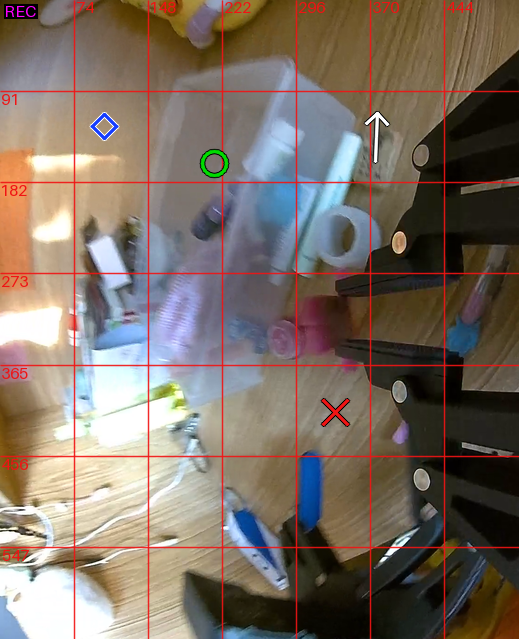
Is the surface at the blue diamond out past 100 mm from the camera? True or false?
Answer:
true
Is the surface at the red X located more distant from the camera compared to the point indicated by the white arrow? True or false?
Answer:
true
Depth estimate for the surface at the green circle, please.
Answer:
Approximately 271 mm.
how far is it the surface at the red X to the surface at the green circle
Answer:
Straight line: 270 mm.
